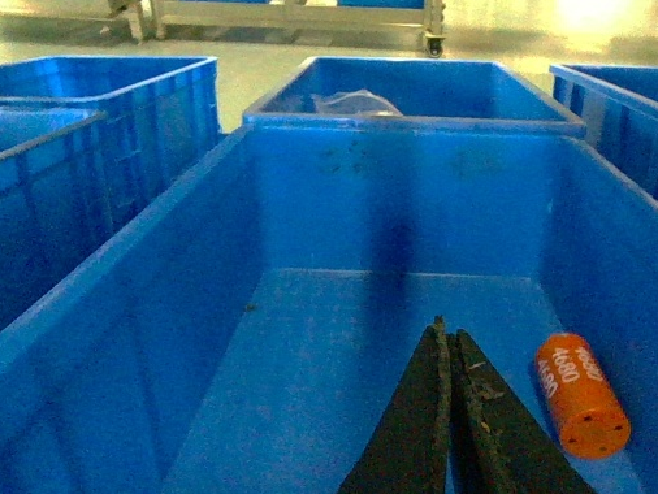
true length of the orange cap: 3 in
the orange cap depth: 13 in
